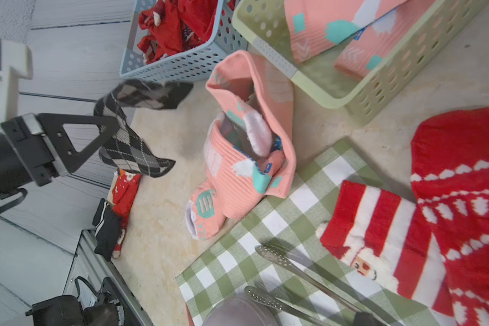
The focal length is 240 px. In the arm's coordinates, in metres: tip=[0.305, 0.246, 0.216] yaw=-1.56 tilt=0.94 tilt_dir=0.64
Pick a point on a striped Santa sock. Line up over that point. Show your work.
Striped Santa sock: pixel (377, 235)
Spot straight below the gripper: (357, 276)
Error right in the picture ≈ 0.025 m
Error up in the picture ≈ 0.037 m
Picture right, in the arm's axes = (cos(yaw), sin(yaw)) = (cos(-1.56), sin(-1.56)) = (0.011, -1.000)
Picture up, in the arm's axes = (-sin(yaw), cos(yaw)) = (1.000, 0.011)
Move = error right * picture right + error up * picture up = 0.025 * (0.011, -1.000) + 0.037 * (1.000, 0.011) = (0.037, -0.025) m
New position = tip + move = (0.305, 0.246) + (0.037, -0.025) = (0.342, 0.221) m
Distance to move = sqrt(0.037^2 + (-0.025)^2) = 0.045 m
Lined up before the move (within 0.02 m)? 0.045 >= 0.02, so no
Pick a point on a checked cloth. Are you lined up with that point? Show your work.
Checked cloth: pixel (228, 268)
Spot straight below the gripper: (357, 276)
Error right in the picture ≈ -0.171 m
Error up in the picture ≈ -0.002 m
Picture right, in the arm's axes = (cos(yaw), sin(yaw)) = (cos(-1.56), sin(-1.56)) = (0.011, -1.000)
Picture up, in the arm's axes = (-sin(yaw), cos(yaw)) = (1.000, 0.011)
Move = error right * picture right + error up * picture up = -0.171 * (0.011, -1.000) + (-0.002) * (1.000, 0.011) = (-0.004, 0.171) m
New position = tip + move = (0.305, 0.246) + (-0.004, 0.171) = (0.301, 0.417) m
Distance to move = sqrt((-0.004)^2 + 0.171^2) = 0.171 m
Lined up (within 0.02 m)? 0.171 >= 0.02, so no
